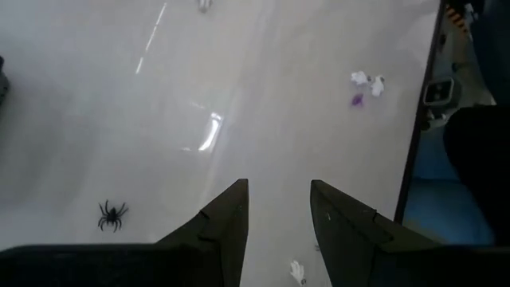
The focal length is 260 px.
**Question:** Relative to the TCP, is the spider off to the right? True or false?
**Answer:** false

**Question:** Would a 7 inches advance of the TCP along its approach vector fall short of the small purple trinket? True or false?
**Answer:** true

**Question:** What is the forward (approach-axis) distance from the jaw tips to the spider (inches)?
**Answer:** 5.4 inches

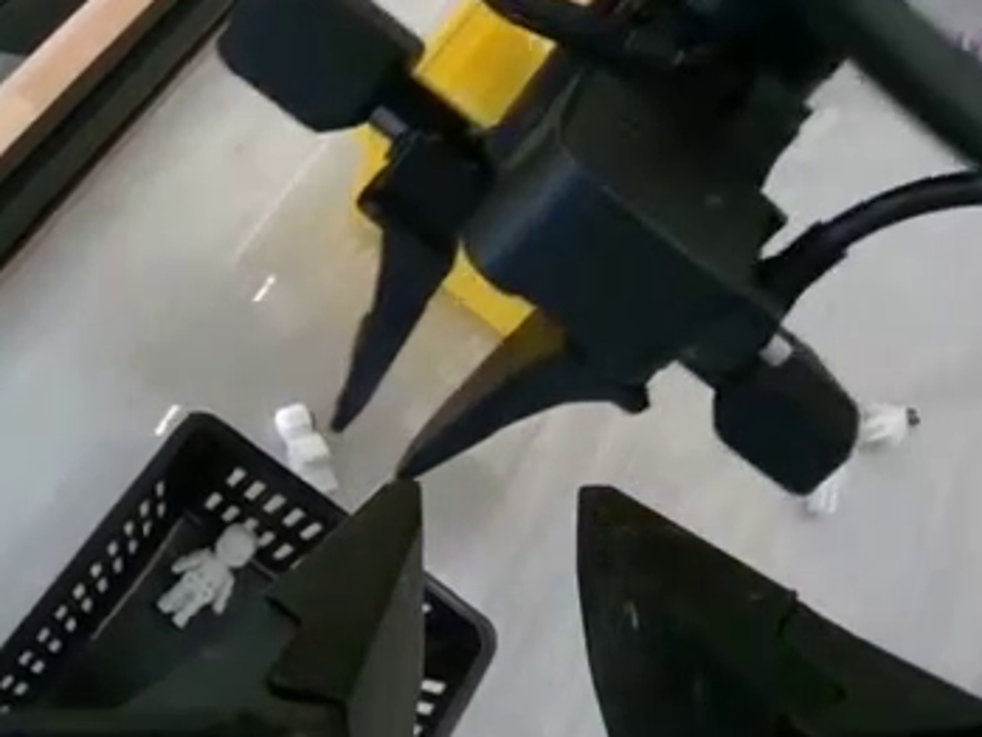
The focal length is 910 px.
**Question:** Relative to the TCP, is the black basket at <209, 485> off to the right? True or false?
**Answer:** false

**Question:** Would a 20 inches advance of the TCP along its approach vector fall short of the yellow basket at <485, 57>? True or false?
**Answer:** false

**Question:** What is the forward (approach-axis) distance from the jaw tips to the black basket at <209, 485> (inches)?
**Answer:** 5.8 inches

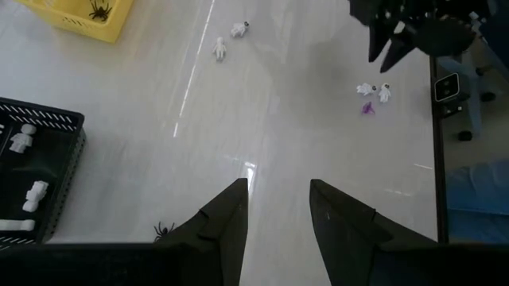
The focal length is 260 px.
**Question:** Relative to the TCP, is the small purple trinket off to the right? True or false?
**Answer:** true

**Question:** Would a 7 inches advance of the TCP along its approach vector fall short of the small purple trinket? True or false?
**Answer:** true

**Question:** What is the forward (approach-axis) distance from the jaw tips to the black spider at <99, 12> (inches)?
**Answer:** 12.4 inches

